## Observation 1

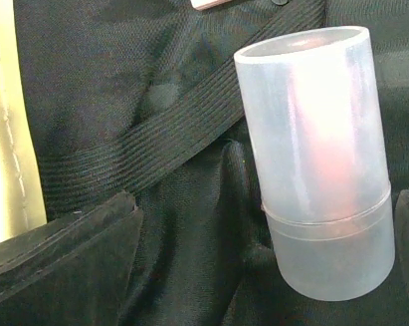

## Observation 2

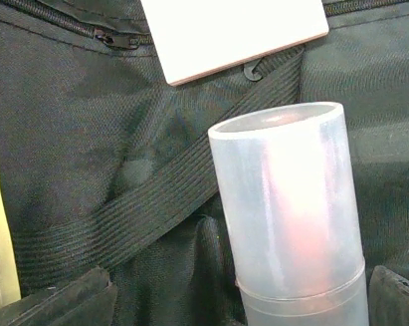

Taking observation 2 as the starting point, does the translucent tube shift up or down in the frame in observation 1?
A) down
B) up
B)
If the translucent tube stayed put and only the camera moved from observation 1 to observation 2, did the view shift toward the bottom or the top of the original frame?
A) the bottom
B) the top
B)
